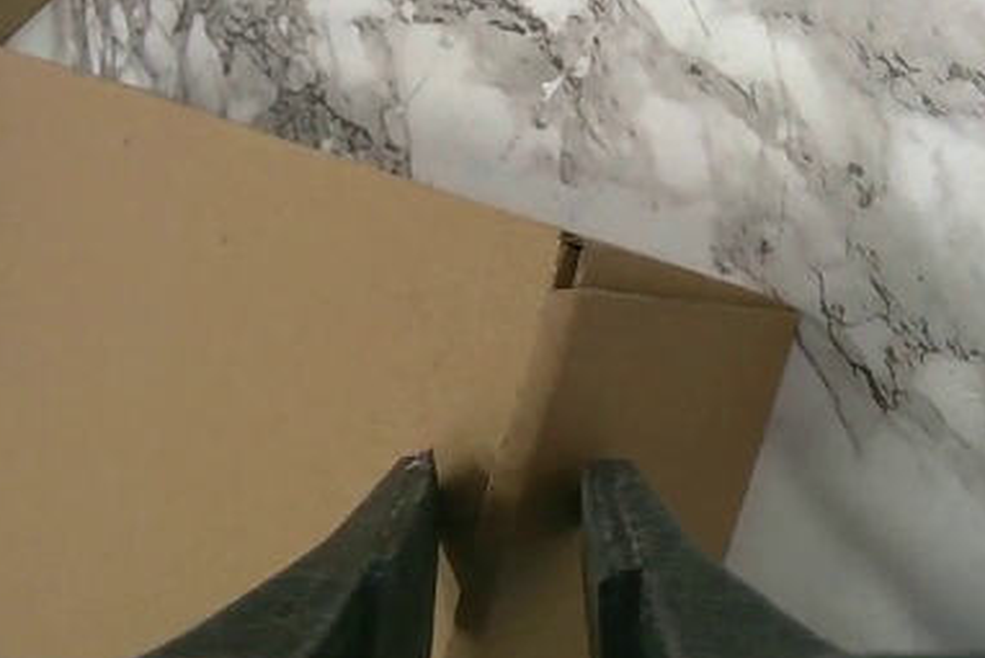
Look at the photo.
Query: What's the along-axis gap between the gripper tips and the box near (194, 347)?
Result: 5.0 cm
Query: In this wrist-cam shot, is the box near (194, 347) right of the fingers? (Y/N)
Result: N
